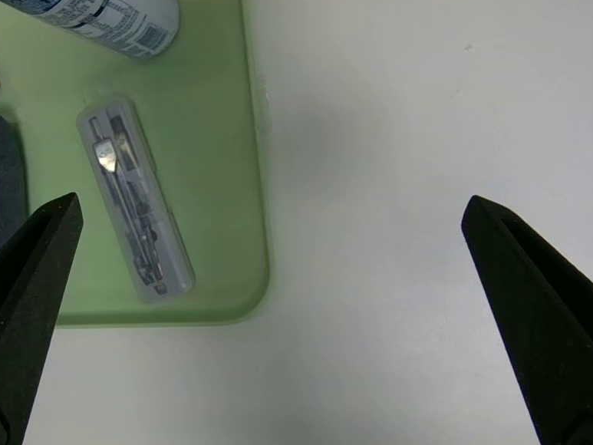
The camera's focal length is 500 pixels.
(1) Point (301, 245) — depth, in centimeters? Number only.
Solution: 29.5
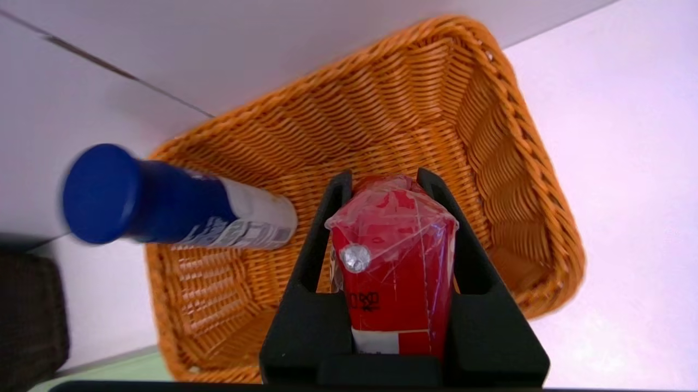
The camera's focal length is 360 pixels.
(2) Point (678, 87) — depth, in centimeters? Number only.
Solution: 26.3
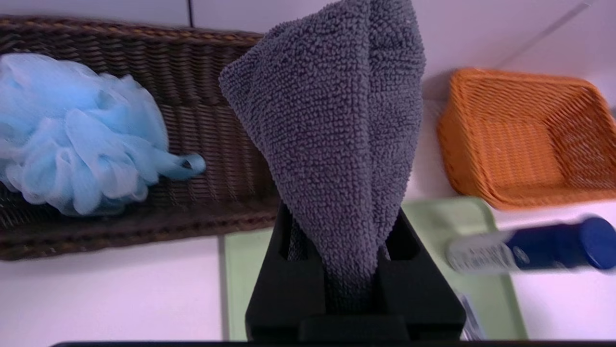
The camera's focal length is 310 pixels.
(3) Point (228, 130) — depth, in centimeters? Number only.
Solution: 38.6
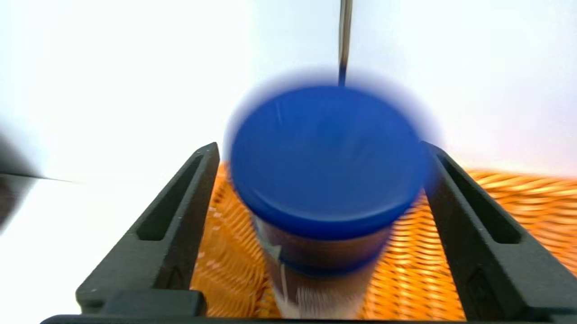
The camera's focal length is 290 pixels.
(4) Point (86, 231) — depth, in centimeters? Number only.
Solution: 27.7
